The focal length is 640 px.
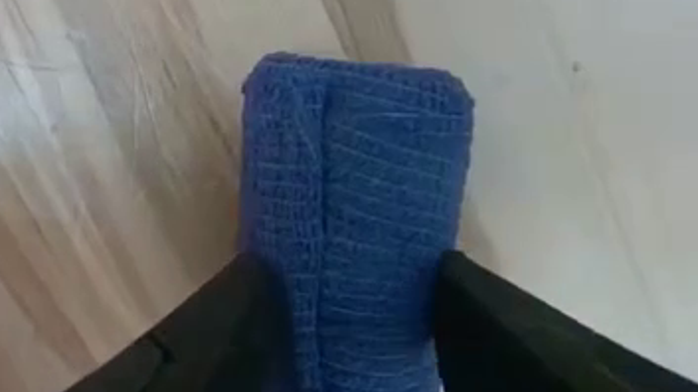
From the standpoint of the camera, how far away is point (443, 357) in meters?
0.10

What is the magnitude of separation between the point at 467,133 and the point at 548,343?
4.3 centimetres

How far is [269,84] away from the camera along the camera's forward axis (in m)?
0.10

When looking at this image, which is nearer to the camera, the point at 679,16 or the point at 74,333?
the point at 74,333

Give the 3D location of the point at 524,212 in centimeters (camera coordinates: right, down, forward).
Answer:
(4.1, 0.4, 15.3)

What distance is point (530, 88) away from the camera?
14.9 cm

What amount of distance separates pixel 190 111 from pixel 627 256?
110mm

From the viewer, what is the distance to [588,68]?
151 millimetres

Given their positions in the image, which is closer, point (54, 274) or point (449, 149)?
point (449, 149)

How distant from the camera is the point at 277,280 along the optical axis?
0.10 m

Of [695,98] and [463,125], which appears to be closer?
[463,125]

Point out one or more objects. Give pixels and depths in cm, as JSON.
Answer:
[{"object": "dark-blue tube", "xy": [350, 244], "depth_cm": 10.2}]

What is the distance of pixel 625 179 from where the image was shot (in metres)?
0.16

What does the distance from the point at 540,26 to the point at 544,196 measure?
0.04 m

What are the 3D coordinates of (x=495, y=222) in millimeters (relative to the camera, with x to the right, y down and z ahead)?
(34, 6, 152)

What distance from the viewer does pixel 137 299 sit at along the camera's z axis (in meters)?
0.14

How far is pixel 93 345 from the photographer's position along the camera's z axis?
0.14m

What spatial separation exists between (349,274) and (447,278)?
1.5cm
